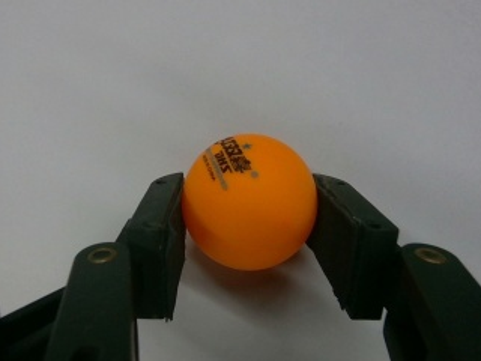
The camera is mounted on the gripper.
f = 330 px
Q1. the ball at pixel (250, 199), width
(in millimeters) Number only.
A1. 33

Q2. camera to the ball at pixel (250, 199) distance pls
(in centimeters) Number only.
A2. 7.0

